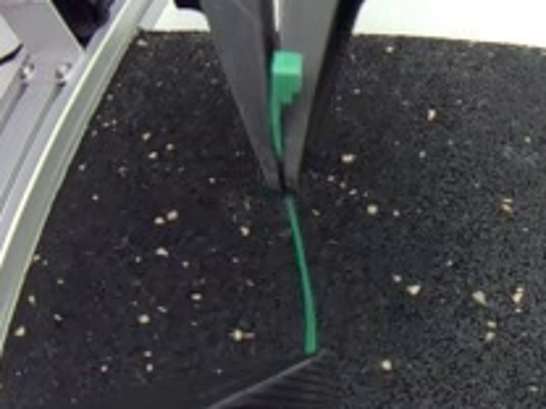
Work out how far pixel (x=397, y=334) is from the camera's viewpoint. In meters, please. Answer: It's about 0.272 m away.
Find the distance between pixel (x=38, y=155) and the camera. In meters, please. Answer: I'd say 0.373 m.
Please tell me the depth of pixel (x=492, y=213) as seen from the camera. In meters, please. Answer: I'd say 0.287 m.
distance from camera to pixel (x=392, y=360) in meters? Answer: Pixel (x=392, y=360) sits about 0.267 m away.
